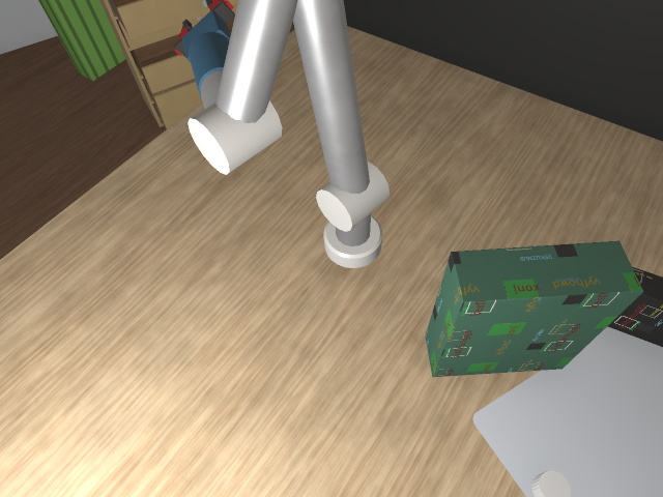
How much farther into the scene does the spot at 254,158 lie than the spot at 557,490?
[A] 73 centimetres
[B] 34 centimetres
B
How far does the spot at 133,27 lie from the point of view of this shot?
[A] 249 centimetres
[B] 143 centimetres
B
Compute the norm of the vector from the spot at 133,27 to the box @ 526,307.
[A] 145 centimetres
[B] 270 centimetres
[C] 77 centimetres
A
